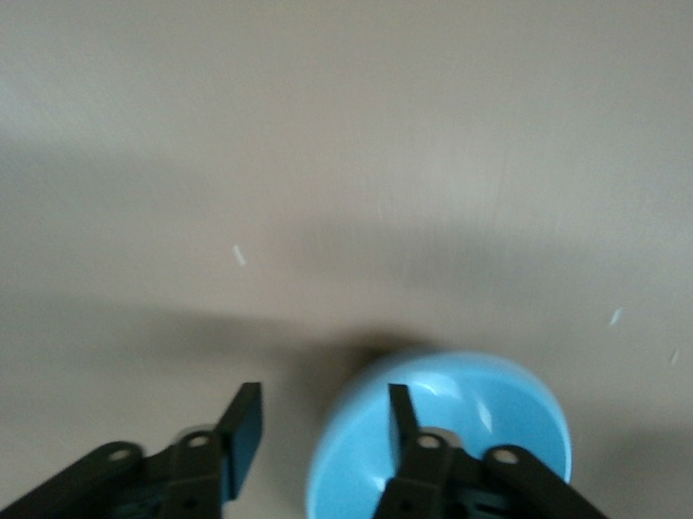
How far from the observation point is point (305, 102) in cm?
20.9

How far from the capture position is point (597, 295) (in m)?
0.25

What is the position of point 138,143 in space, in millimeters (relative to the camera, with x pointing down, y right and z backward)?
(-58, -101, -199)

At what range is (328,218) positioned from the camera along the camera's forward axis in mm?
220

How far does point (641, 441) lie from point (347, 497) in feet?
0.66

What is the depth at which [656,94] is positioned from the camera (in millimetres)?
235

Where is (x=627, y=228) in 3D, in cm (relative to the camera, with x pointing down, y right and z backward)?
(-2.1, 16.4, -24.6)

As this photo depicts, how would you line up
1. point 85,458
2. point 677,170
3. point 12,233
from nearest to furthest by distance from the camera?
point 85,458 → point 12,233 → point 677,170

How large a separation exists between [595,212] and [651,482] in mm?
188

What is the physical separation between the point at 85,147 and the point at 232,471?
0.16 m

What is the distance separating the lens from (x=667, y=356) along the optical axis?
264mm

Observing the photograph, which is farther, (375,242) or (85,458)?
(375,242)

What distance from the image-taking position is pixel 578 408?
0.853ft

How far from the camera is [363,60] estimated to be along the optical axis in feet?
0.69

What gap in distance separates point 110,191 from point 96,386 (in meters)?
0.10

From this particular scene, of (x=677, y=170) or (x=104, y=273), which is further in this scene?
(x=677, y=170)

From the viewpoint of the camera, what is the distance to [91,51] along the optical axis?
0.19 metres

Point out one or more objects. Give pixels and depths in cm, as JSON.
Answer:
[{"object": "blue bowl", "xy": [476, 431], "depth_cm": 23.1}]
